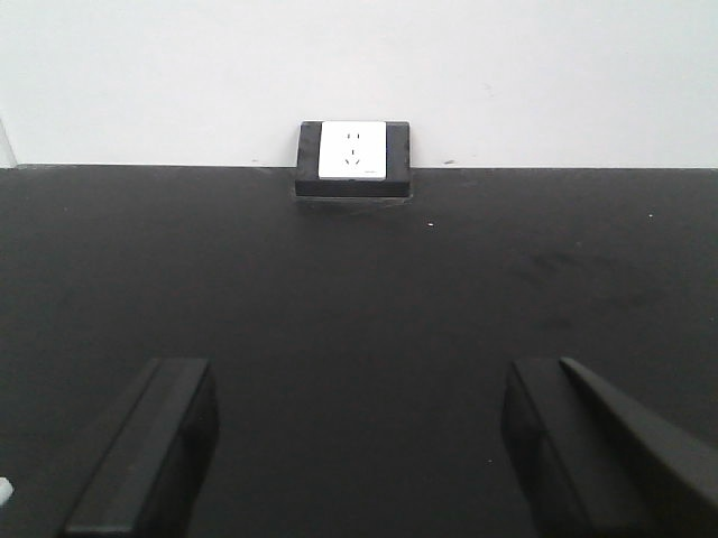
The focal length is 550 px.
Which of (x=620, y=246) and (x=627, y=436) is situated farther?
(x=620, y=246)

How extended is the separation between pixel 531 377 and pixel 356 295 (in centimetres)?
45.4

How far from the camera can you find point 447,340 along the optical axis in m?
0.50

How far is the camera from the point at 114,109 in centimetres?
76.5

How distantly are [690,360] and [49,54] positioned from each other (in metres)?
0.81

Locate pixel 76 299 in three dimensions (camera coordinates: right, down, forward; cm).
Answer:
(-28.2, 4.8, 55.4)

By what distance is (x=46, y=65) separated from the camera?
73.5cm

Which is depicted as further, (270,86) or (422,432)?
(270,86)

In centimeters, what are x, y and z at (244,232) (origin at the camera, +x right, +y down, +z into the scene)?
(-13.9, -2.3, 65.5)

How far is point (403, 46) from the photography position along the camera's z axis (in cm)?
70.1

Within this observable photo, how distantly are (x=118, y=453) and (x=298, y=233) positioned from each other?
572 millimetres

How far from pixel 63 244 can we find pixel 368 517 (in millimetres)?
473

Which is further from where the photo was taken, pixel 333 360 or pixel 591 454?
pixel 333 360

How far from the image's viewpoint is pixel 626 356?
1.577ft

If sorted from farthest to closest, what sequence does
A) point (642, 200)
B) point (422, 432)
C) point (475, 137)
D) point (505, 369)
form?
point (475, 137) → point (642, 200) → point (505, 369) → point (422, 432)

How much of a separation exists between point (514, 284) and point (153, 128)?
0.54 m

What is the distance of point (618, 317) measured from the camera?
0.52 metres

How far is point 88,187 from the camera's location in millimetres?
750

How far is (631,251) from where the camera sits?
610mm

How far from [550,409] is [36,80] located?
2.761 feet

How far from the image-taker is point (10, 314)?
537 millimetres

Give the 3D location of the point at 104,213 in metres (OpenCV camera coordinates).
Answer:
(-0.319, -0.048, 0.693)

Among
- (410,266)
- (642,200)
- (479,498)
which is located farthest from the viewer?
(642,200)
